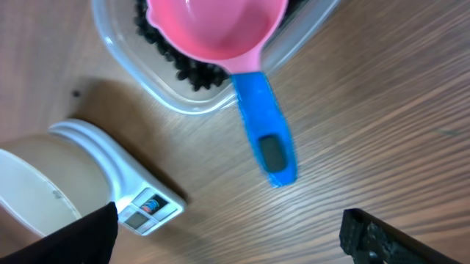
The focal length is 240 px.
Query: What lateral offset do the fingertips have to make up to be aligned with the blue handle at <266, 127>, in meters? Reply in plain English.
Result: Measured left/right from the fingertips, the blue handle at <266, 127> sits 0.020 meters to the right.
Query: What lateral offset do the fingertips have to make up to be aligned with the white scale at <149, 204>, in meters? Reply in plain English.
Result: Measured left/right from the fingertips, the white scale at <149, 204> sits 0.126 meters to the left.
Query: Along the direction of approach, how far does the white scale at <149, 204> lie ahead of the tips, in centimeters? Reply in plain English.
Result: Counting only the direction the gripper points, the white scale at <149, 204> is ahead of the jaw tips by 20.6 centimeters.
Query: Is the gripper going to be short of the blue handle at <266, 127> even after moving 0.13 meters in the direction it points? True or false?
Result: False
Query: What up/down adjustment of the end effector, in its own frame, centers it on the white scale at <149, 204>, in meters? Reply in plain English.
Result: In gripper coordinates, the vertical correction needed to align with the white scale at <149, 204> is 0.177 meters down.
